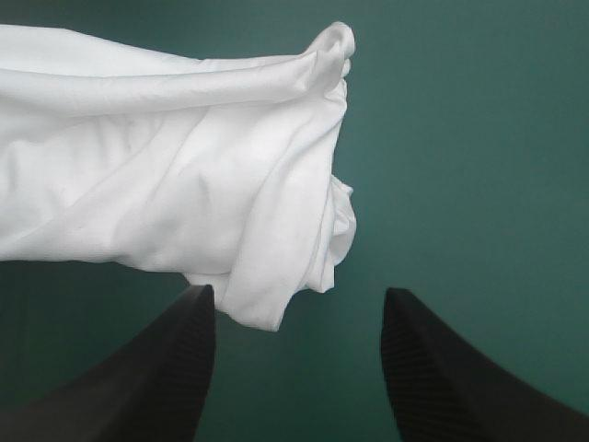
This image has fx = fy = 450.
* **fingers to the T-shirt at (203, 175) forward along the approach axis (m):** 0.134
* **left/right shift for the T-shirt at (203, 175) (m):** left: 0.051
